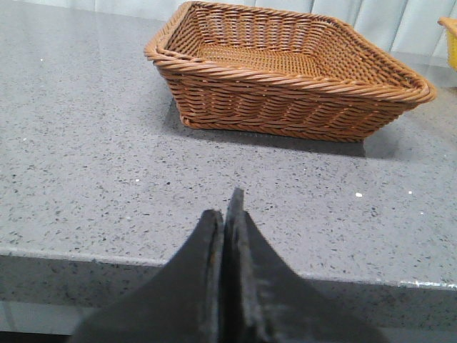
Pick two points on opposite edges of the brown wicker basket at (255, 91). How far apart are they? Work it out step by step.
True size ~ 22.4 cm
Edges: (153, 60), (433, 86)
Apparent size = sqrt((433 - 153)**2 + (86 - 60)**2) = 281 px
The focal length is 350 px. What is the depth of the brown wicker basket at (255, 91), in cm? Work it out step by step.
Depth = focal length * true size / apparent size = 350 * 22.4 / 281 = 27.9 cm
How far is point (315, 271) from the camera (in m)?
0.189
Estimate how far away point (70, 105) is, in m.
0.325
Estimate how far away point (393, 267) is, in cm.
19.9
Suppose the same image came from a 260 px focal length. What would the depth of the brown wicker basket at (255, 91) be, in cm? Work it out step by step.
Depth = focal length * true size / apparent size = 260 * 22.4 / 281 = 20.7 cm
